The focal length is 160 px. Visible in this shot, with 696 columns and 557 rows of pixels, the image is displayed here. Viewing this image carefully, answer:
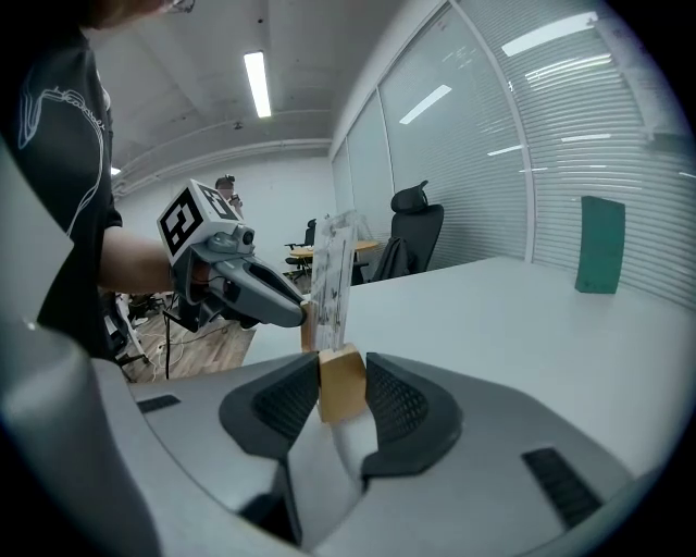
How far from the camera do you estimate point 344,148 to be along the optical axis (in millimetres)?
2348

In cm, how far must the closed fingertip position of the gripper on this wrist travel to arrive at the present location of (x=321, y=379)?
2.4

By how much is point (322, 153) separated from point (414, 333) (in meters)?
4.090

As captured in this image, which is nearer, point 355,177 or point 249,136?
point 355,177

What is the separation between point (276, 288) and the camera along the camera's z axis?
0.197 metres

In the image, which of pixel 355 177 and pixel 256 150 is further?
pixel 256 150

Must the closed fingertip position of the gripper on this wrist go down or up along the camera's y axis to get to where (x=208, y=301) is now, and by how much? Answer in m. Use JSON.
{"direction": "up", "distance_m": 0.022}

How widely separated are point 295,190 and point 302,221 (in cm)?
68.9

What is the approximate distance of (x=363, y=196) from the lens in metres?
2.102

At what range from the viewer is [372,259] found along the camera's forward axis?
2.195m

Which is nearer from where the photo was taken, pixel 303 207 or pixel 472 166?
pixel 472 166

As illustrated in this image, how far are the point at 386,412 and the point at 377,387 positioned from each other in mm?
16

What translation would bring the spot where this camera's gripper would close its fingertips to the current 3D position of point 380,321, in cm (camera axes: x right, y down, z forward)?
(7.4, 4.0, 20.5)

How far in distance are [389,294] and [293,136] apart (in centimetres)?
385.0

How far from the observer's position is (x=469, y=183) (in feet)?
2.355

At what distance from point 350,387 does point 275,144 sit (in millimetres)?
3776

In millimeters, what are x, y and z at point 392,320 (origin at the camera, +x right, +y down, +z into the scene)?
(90, 91, 309)

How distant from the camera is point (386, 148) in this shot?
1.363 meters

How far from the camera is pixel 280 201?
322.7cm

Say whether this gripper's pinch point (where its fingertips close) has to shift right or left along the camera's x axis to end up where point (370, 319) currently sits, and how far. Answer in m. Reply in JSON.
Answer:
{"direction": "right", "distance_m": 0.056}

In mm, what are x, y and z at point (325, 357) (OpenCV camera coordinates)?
(-14, 58, 106)

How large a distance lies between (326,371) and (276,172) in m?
3.993

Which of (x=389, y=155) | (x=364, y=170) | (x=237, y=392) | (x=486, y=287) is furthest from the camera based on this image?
(x=364, y=170)

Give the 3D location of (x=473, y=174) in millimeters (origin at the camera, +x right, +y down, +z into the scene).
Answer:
(690, -539, 674)

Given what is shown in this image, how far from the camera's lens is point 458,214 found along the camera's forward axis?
2.793 ft

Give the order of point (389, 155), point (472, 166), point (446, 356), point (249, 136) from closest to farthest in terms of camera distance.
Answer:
point (446, 356)
point (472, 166)
point (389, 155)
point (249, 136)

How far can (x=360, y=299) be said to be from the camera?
1.360ft
